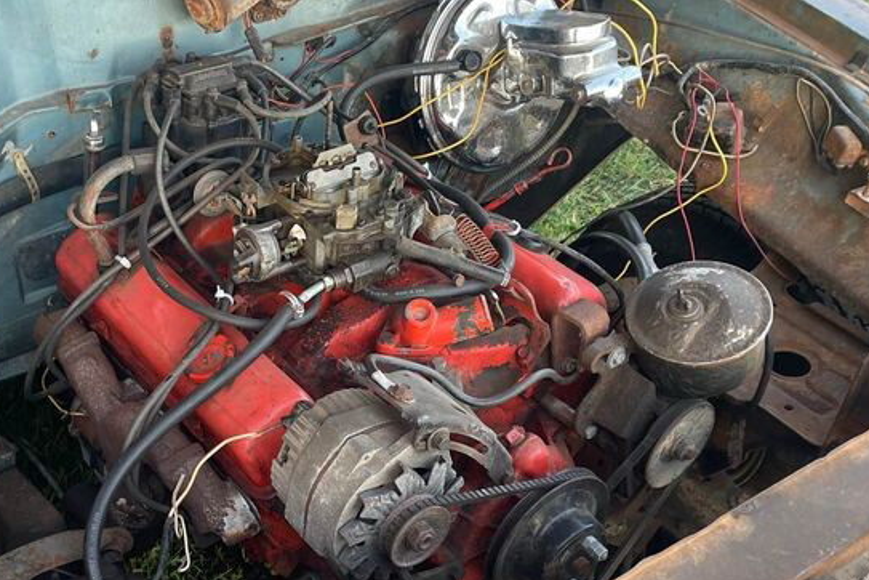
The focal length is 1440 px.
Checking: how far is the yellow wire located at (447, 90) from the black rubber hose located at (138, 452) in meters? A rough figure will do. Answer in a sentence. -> The distance is about 0.6 m.
